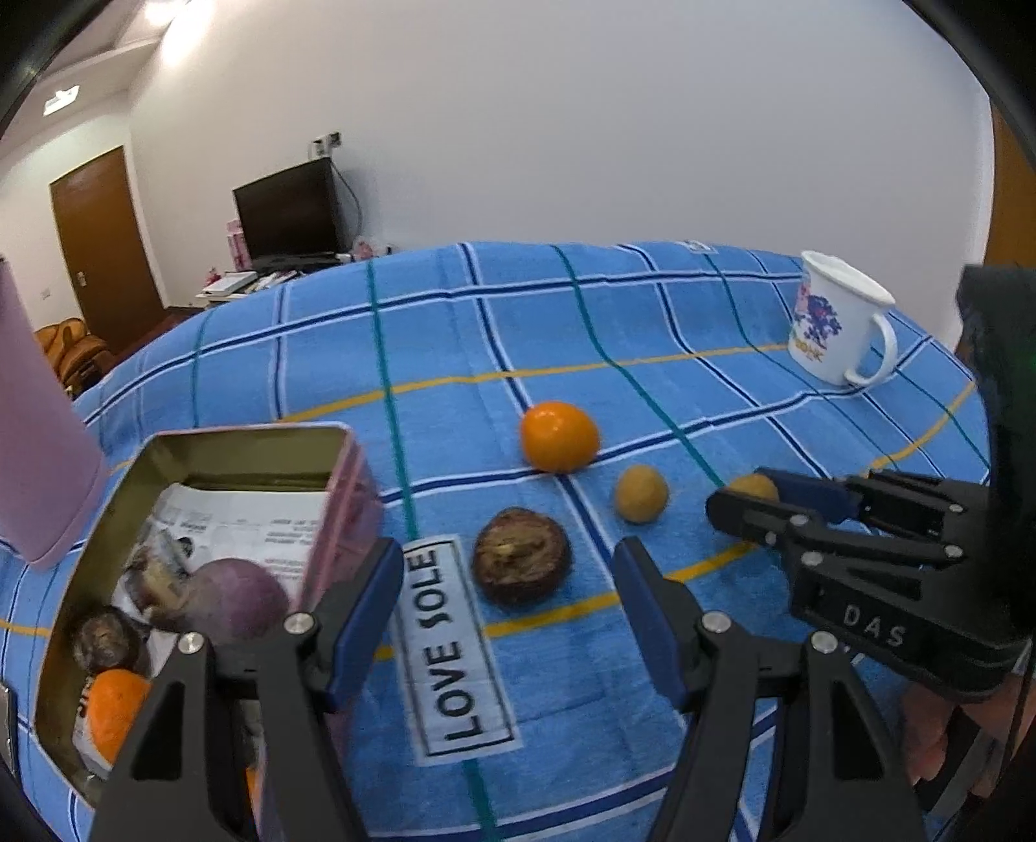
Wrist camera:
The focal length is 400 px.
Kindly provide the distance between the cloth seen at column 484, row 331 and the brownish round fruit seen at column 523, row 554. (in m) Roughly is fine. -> around 0.18 m
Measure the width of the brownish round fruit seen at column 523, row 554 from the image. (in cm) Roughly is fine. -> around 4 cm
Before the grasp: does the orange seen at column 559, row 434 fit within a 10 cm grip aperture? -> yep
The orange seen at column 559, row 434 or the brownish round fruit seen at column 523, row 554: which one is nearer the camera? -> the brownish round fruit
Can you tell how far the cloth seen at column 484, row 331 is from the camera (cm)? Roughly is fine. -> around 28 cm
